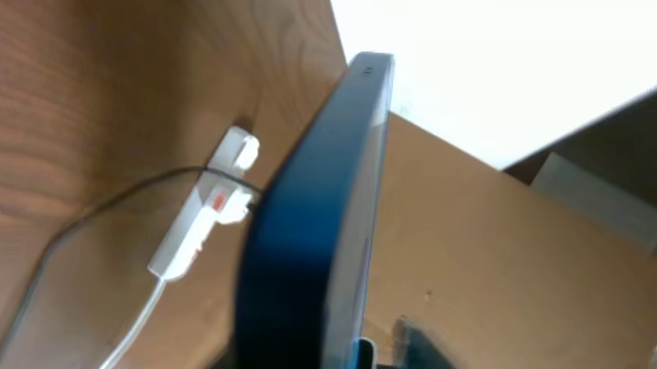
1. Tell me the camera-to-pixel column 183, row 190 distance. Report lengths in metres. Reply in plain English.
Estimated at 0.482 m.
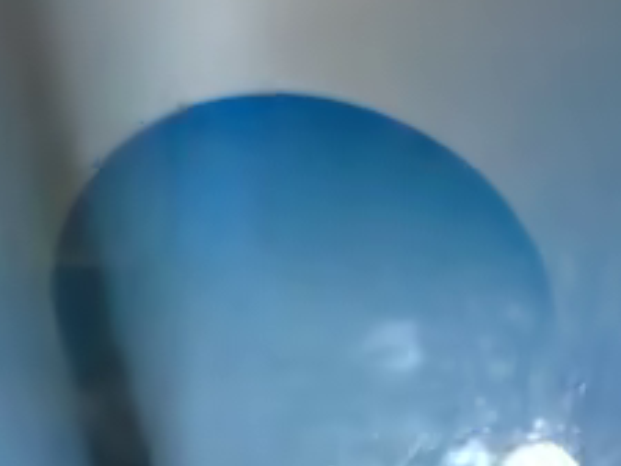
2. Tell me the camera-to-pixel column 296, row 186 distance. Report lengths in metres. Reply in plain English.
Estimated at 0.074 m.
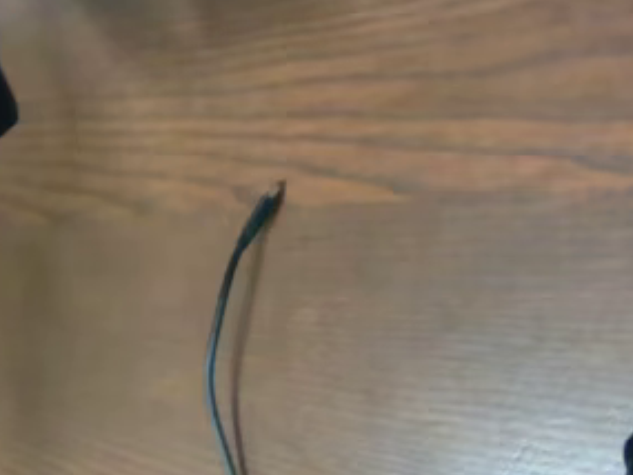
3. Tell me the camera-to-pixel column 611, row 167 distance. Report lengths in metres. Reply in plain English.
Estimated at 0.280 m.
